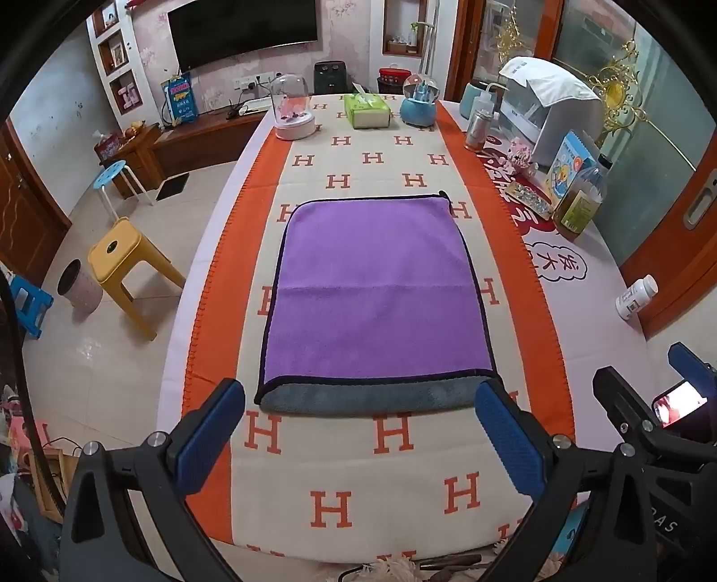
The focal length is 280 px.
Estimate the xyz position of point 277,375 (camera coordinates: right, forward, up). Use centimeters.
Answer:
(-9.6, 31.5, -8.7)

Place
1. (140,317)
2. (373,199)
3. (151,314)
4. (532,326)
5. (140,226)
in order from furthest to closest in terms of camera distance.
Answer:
(140,226) > (151,314) > (140,317) > (373,199) > (532,326)

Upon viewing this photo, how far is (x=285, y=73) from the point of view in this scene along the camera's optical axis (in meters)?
1.505

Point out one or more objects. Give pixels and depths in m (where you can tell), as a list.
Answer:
- blue snow globe (418, 102): 0.573 m
- glass dome (293, 109)
- white appliance (551, 112): 0.417 m
- oil bottle (580, 201): 0.366 m
- white pill bottle (634, 297)
- green tissue box (364, 109): 0.565 m

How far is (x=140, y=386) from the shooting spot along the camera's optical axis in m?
1.003

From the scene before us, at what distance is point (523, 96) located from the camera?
489mm

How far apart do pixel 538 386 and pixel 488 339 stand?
10.3 centimetres

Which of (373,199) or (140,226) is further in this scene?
(140,226)

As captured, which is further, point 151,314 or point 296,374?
point 151,314

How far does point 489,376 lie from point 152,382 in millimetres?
1385

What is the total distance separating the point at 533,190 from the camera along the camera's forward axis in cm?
51.9

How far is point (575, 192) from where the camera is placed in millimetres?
373

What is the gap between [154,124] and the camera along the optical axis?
1.488m

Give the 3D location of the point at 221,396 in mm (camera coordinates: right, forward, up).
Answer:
(-50, 89, -34)

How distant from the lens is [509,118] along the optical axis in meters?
0.574

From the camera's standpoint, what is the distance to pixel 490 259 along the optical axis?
0.408 meters

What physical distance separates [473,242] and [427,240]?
3.29 inches

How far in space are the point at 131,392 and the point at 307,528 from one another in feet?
4.378
